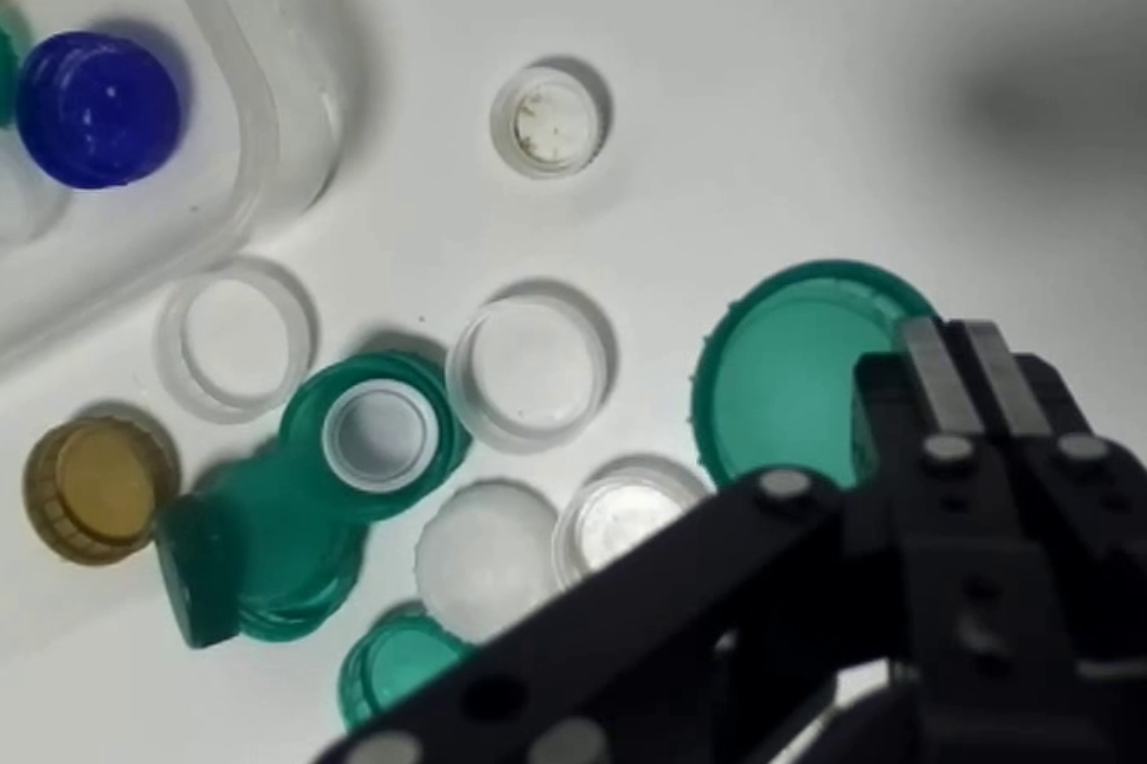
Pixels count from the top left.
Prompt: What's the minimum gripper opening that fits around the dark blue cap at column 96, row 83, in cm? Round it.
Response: 4 cm

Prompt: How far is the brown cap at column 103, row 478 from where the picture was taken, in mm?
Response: 317 mm

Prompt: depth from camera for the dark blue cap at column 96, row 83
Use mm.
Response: 298 mm

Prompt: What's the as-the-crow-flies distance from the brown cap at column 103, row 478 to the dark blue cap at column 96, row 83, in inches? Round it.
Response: 4 in

